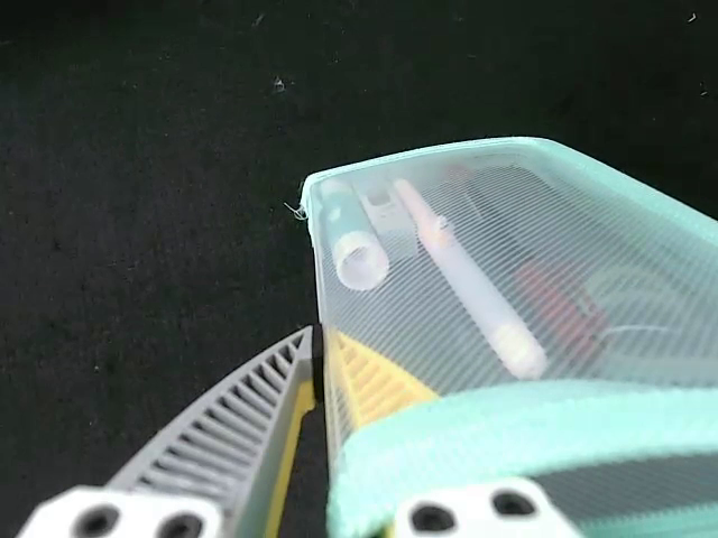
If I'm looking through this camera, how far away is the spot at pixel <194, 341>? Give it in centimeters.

Its depth is about 24.1 centimeters.

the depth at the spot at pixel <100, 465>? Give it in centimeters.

Roughly 24.0 centimeters.

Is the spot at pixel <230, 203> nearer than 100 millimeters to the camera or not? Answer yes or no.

No.

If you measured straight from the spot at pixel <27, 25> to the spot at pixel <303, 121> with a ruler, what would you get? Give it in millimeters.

Somewhere around 157 millimeters.

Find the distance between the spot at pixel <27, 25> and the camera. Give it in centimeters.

Close to 26.6 centimeters.

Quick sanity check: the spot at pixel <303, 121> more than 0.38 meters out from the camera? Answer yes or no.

No.

